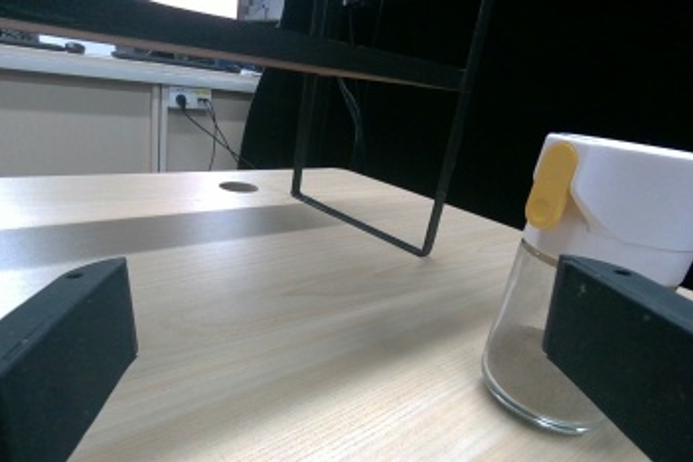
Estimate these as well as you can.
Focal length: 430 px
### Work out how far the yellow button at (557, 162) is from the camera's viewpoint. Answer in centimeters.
about 17.9 cm

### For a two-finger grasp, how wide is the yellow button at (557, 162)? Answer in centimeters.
about 1.5 cm

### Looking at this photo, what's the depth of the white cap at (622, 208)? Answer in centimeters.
about 17.1 cm

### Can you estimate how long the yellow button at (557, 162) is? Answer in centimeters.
about 3.8 cm

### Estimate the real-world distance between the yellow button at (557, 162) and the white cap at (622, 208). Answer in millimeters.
about 30 mm

